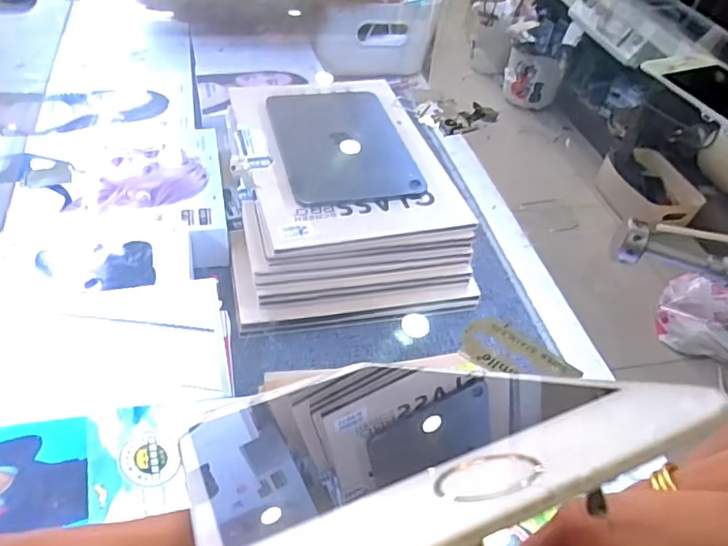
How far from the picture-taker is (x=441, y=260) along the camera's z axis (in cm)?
55.2

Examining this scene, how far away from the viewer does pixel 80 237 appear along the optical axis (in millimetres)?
489

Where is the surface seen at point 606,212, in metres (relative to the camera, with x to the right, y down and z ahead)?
(0.759, -0.190, 1.807)

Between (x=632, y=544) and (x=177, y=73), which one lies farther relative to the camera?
(x=177, y=73)

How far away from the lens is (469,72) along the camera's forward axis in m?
2.30

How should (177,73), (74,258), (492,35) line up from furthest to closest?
(492,35), (177,73), (74,258)

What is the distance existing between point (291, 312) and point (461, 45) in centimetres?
204.5

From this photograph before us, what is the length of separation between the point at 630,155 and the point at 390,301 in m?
1.58

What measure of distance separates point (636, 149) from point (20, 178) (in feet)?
5.86

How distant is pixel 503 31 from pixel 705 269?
2174 mm

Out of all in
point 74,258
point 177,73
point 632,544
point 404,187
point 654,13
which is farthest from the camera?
point 654,13

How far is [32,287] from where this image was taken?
0.43 meters

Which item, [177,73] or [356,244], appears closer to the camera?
[356,244]

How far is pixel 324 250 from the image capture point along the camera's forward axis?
1.666 ft

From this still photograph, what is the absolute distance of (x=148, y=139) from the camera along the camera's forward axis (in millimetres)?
621

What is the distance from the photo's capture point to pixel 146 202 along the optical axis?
0.55 m

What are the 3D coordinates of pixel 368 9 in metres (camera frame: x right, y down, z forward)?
(0.006, -0.372, 0.789)

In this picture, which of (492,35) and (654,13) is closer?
(654,13)

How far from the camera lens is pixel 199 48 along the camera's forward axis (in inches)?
31.39

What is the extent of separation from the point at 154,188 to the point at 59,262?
0.443 ft

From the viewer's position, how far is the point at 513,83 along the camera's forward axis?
2.16 m

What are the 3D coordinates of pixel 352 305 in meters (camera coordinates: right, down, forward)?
(-0.011, 0.032, 0.544)

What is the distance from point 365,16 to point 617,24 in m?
1.37
